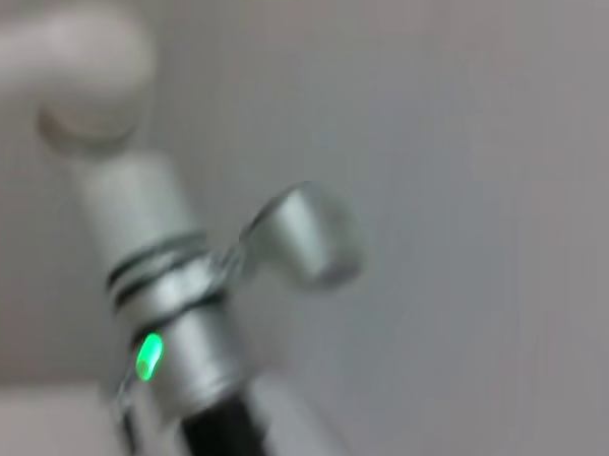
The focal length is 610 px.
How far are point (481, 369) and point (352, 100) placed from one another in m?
0.33

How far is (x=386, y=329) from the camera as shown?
0.67m

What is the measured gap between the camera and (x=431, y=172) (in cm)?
61.2

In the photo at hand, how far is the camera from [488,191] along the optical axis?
0.56m

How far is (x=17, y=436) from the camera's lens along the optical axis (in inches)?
24.52

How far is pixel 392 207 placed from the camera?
654 millimetres

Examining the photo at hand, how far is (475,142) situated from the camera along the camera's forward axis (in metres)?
0.57

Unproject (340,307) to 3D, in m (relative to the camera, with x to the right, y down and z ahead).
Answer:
(0.042, 0.095, 0.732)

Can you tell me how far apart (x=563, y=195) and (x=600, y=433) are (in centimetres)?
18.6

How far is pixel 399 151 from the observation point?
0.65 m

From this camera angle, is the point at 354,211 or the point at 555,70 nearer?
the point at 555,70

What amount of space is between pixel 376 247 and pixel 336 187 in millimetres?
97

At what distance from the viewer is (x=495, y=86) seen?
0.55m

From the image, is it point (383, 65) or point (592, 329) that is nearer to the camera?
point (592, 329)

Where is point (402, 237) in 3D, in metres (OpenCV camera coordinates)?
(0.103, 0.010, 0.645)

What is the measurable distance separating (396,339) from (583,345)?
8.27 inches

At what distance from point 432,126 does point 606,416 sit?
11.82 inches

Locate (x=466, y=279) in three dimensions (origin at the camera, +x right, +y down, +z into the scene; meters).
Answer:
(0.152, 0.049, 0.578)

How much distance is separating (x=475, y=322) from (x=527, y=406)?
0.09 meters

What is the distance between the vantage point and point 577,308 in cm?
49.0
